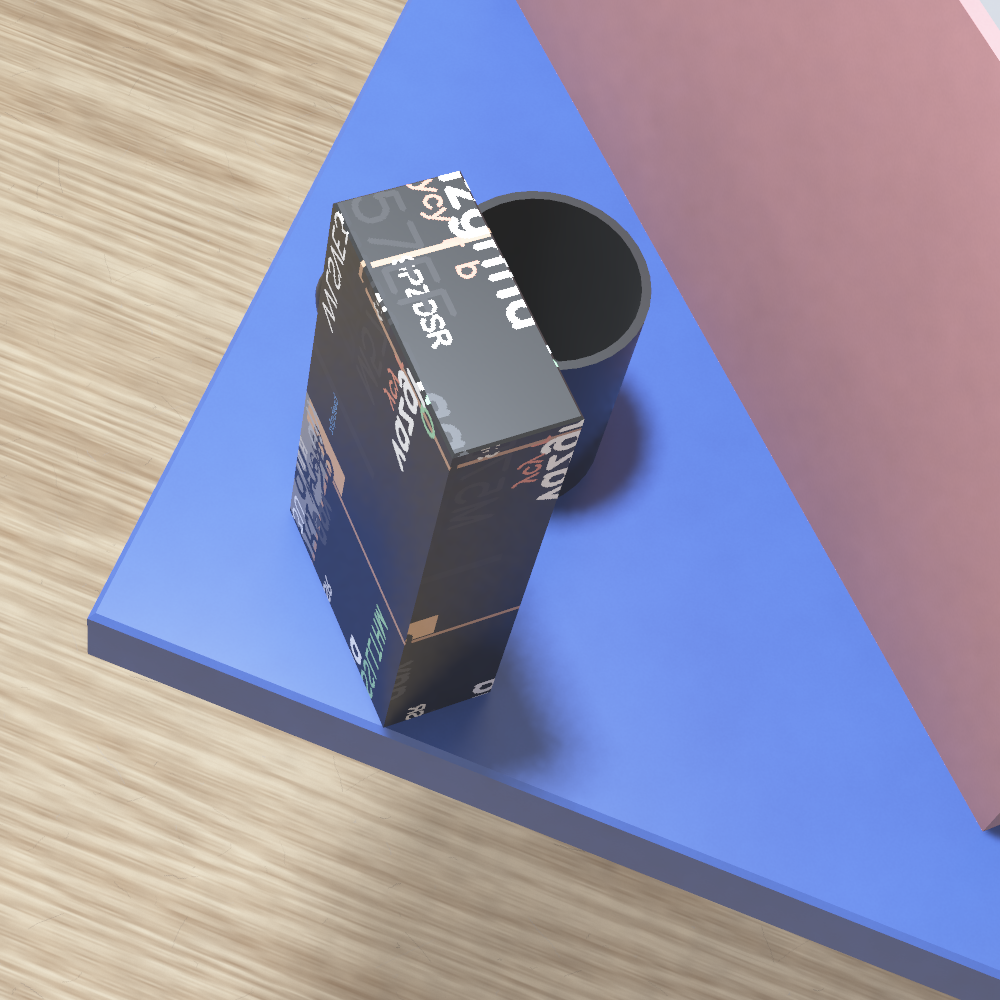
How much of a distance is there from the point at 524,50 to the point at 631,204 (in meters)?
0.078

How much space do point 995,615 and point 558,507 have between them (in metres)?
0.156

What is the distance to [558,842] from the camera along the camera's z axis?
1.717 metres

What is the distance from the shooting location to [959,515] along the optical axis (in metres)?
0.685

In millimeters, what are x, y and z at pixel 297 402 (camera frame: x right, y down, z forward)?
(-68, -33, 771)

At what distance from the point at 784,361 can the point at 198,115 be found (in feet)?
4.341

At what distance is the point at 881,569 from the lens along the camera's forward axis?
740mm

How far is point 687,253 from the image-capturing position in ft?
2.631

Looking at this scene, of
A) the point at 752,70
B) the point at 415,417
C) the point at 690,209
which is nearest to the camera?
the point at 415,417

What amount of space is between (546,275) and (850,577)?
142 millimetres

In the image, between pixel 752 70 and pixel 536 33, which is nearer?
pixel 752 70

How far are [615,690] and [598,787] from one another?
0.034 m

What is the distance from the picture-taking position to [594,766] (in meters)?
0.722

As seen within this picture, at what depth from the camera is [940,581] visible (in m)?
0.707

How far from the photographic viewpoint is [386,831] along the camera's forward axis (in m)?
1.702

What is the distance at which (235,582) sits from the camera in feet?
2.412

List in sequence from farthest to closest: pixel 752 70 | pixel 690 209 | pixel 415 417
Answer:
1. pixel 690 209
2. pixel 752 70
3. pixel 415 417

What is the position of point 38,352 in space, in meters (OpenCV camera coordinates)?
(-0.374, -0.120, 1.859)

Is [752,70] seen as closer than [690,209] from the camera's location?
Yes

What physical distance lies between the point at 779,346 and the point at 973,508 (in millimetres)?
109

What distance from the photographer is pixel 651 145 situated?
2.632 ft

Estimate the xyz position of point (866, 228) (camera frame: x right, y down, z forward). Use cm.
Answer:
(10.9, -8.1, 68.4)
